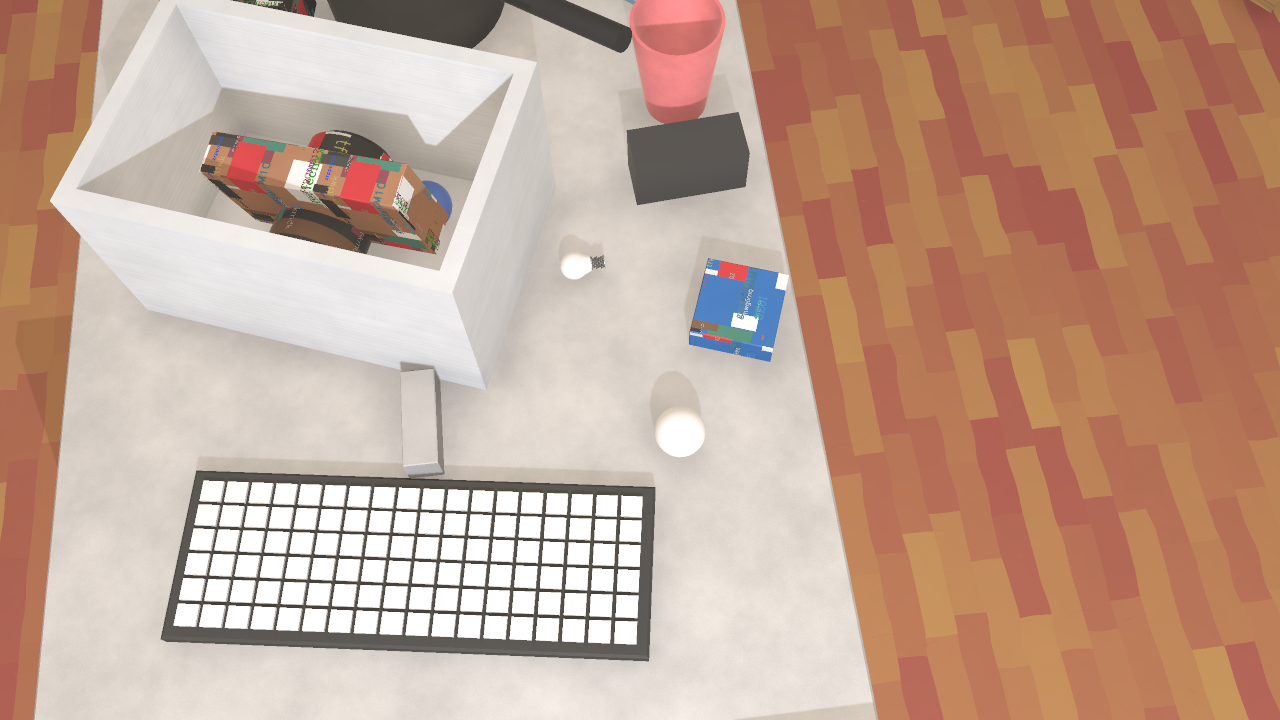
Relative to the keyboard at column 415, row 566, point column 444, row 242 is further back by 13.1 centimetres.
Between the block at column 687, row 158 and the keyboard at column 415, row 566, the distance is 39.7 centimetres.
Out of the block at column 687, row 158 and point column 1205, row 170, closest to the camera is the block at column 687, row 158.
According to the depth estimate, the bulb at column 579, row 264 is 95.4 centimetres from the camera.
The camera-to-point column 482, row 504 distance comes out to 87.4 centimetres.
